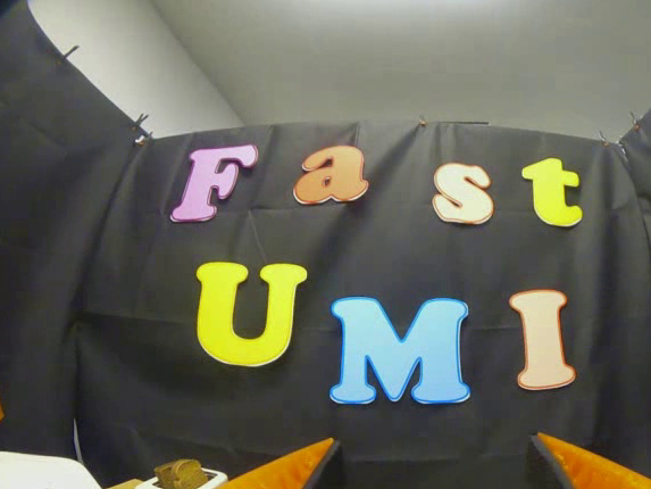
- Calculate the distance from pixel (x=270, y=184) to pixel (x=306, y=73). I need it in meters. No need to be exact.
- roughly 1.71 m
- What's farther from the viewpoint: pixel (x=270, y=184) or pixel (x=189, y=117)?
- pixel (x=189, y=117)
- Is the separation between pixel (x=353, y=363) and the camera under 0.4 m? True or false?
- false
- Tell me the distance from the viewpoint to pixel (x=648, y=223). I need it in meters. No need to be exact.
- roughly 0.79 m
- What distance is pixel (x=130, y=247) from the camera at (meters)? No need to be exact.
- roughly 1.12 m
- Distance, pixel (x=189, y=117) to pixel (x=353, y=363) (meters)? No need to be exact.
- roughly 2.42 m
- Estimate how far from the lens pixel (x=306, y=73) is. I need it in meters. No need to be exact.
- roughly 2.43 m
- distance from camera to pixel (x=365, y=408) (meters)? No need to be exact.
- roughly 0.81 m
